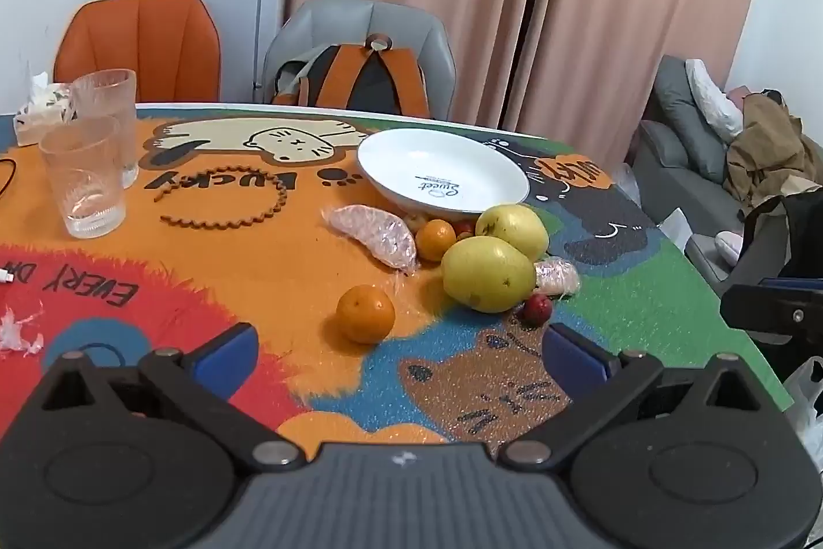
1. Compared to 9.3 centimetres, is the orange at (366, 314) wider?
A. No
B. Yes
A
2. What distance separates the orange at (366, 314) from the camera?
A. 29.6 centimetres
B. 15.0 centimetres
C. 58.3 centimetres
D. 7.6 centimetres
A
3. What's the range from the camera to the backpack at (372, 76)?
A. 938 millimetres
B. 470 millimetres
A
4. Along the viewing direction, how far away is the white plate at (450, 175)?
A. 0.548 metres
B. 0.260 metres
A
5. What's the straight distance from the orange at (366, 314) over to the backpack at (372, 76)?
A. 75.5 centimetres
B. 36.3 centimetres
A
